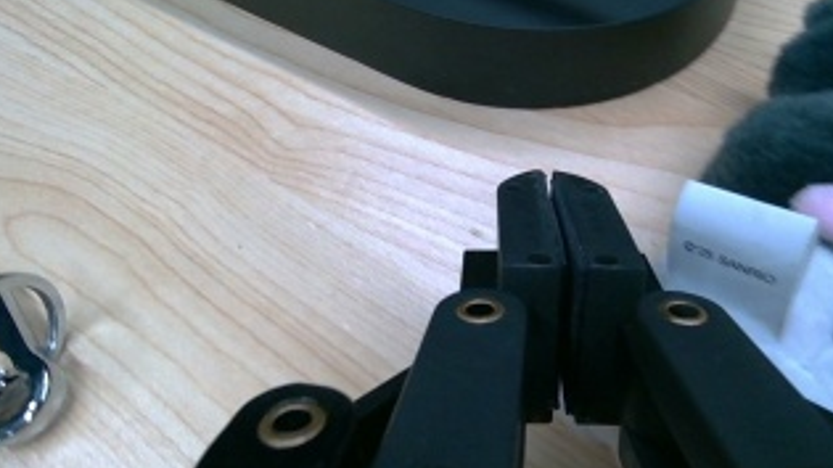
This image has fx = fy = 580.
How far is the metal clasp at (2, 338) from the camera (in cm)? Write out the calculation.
Physical size ~ 3.4 cm
Opposite edges: (2, 276), (2, 442)
Size in the image = 442 - 276 = 166 px
Depth = focal length * physical size / size in the image = 580 * 3.4 / 166 = 11.9 cm
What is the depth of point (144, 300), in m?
0.14
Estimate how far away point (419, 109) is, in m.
0.17
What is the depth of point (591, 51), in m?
0.15
